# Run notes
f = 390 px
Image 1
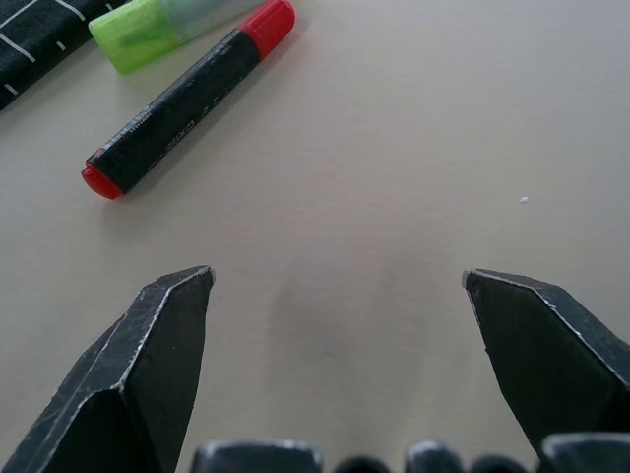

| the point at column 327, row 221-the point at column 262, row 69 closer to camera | point at column 327, row 221 |
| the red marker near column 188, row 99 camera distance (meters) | 0.152 |
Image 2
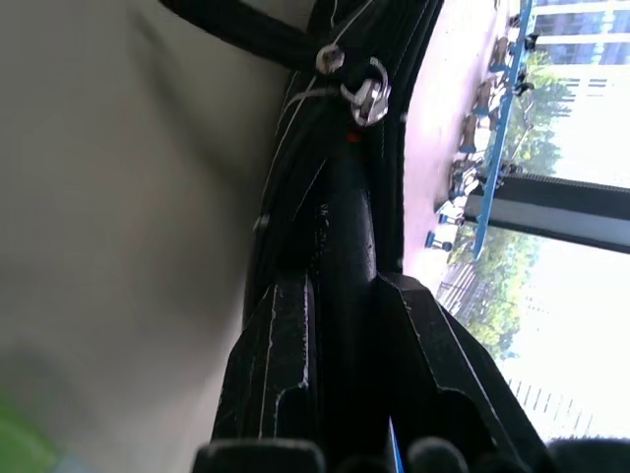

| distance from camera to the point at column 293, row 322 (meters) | 0.069 |
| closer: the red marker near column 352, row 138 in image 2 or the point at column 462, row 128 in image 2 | red marker near column 352, row 138 in image 2 |
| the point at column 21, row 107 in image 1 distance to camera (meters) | 0.168 |
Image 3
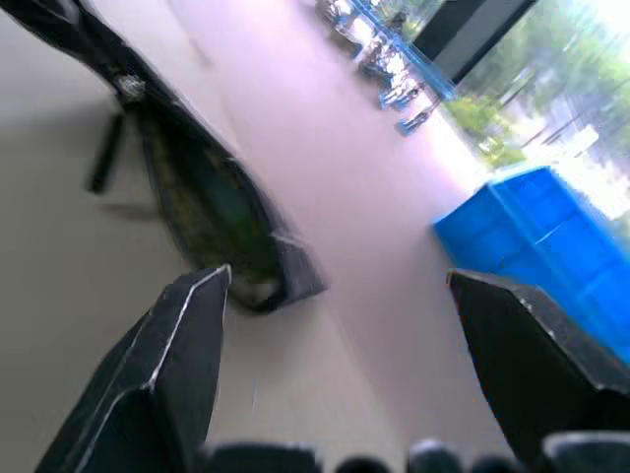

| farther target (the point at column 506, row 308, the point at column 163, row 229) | point at column 163, row 229 |
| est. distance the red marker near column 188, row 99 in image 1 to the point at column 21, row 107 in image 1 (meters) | 0.081 |
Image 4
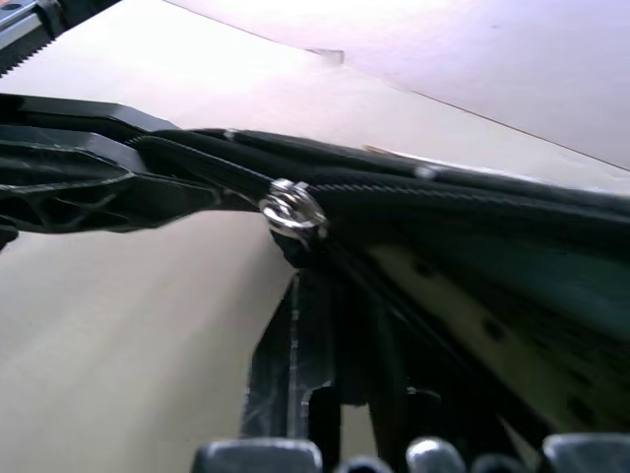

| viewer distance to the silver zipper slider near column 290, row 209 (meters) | 0.074 |
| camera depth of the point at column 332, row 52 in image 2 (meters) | 0.095 |
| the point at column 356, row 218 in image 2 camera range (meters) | 0.096 |
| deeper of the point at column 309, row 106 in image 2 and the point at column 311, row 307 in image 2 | point at column 309, row 106 in image 2 |
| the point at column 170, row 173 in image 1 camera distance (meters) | 0.151 |
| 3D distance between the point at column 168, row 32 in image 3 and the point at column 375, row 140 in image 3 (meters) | 0.263 |
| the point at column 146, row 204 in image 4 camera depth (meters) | 0.086 |
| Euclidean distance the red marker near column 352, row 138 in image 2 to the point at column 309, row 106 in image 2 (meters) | 0.014 |
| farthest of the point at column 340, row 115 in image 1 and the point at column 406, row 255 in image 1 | point at column 340, row 115 in image 1 |
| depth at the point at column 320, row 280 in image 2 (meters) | 0.089 |
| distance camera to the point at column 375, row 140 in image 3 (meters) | 0.487 |
